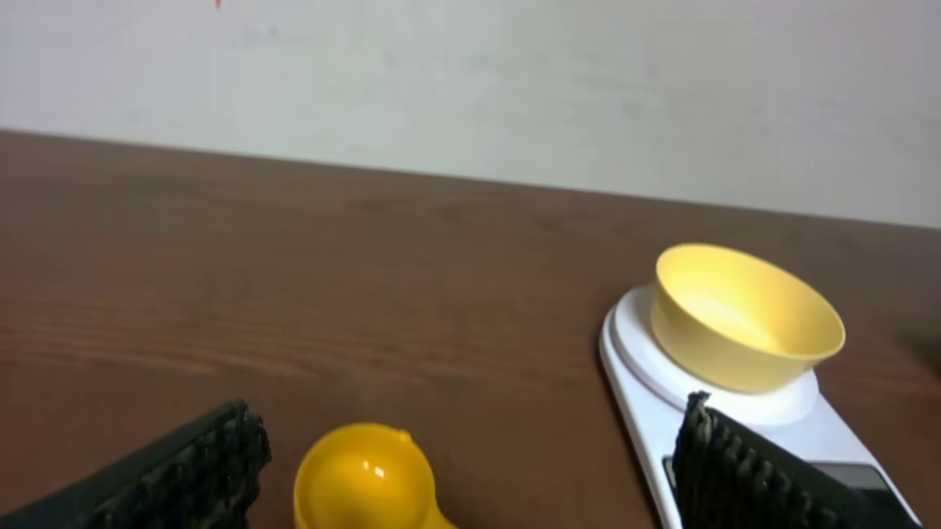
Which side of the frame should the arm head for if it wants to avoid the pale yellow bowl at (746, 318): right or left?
left
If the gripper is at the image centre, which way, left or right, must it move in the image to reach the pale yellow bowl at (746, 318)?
right
